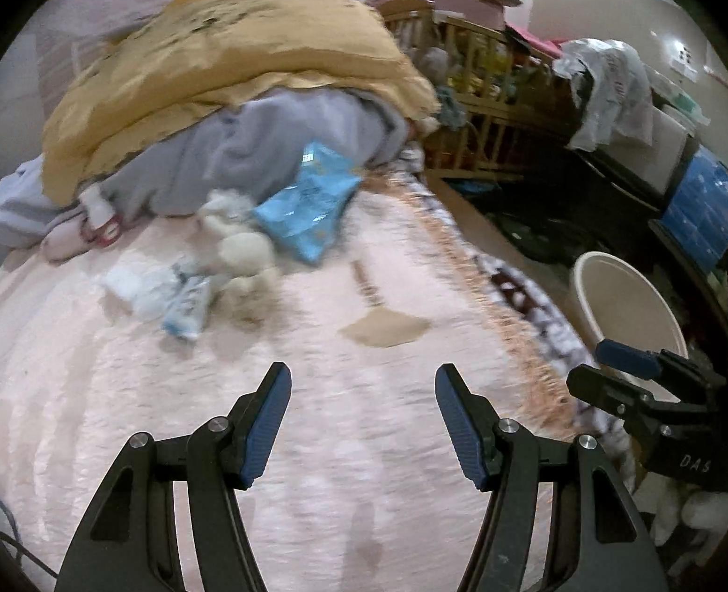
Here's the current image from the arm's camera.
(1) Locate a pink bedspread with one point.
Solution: (335,439)
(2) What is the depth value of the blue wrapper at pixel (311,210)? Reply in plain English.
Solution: The camera is 27.7 centimeters from the blue wrapper at pixel (311,210).
